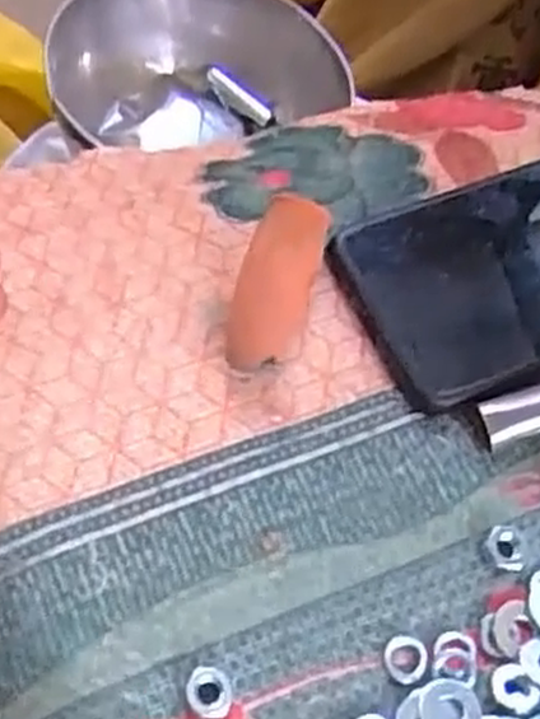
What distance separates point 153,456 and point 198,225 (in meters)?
0.096

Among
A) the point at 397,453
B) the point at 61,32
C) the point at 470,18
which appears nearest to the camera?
the point at 397,453

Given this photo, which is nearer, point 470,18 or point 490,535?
point 490,535

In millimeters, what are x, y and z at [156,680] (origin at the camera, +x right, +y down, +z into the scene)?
(-33, 92, 280)

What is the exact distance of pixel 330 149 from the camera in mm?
407

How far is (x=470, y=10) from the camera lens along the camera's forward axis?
2.783ft

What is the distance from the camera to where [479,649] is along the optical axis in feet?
0.982

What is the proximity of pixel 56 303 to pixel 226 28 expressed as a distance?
211 mm

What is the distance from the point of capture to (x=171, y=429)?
32.1 centimetres

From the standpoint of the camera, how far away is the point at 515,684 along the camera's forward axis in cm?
29.3

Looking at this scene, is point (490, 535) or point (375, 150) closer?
point (490, 535)

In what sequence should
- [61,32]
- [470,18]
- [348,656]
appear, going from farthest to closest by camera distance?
[470,18]
[61,32]
[348,656]

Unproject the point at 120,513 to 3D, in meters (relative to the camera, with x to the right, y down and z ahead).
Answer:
(-0.046, 0.048, 0.304)

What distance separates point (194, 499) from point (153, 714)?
0.216 feet

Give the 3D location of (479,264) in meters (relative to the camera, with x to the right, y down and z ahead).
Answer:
(0.074, -0.033, 0.352)

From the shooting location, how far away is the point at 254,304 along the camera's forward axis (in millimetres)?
333

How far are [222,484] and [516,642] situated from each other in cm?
10.2

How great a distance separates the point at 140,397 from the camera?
1.063 ft

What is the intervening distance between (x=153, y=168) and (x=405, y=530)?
182 mm

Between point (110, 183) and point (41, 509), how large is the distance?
148mm

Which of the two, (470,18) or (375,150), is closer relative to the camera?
(375,150)

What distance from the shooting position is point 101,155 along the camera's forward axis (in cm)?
40.4

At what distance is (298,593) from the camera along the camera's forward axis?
302 millimetres
